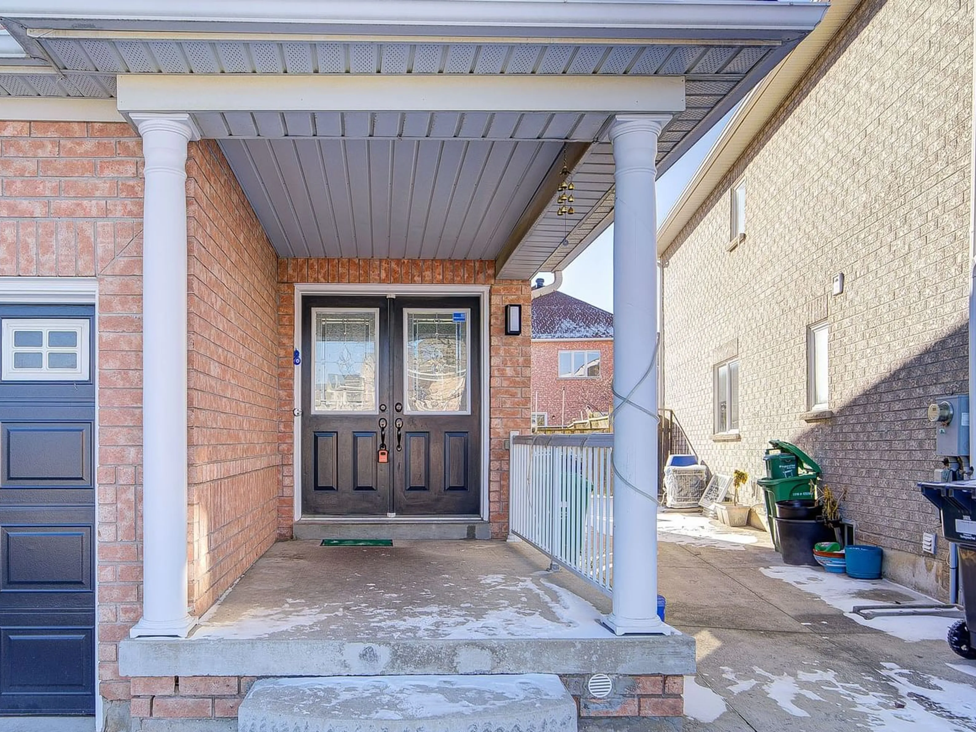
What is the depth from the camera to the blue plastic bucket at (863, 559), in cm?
601.2
